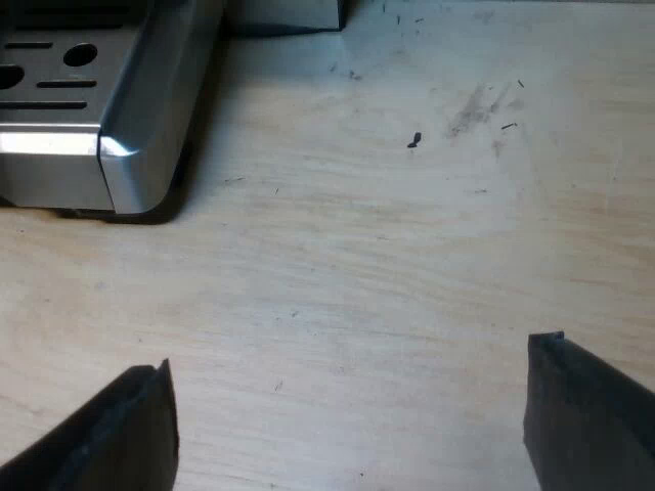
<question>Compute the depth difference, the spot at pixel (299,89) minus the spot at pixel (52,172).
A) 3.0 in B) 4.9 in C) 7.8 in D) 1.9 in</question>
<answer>A)</answer>
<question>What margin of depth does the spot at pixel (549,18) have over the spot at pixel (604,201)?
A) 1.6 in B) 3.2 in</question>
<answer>B)</answer>
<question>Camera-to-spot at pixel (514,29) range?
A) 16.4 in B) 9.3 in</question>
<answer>A)</answer>
